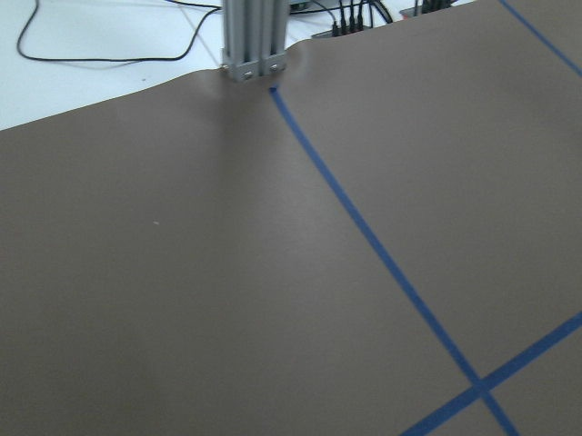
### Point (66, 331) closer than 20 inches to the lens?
Yes.

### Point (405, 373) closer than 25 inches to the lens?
Yes.

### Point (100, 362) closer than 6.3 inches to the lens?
No.

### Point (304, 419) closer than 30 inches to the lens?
Yes.

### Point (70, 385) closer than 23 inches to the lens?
Yes.

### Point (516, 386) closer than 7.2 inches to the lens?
No.

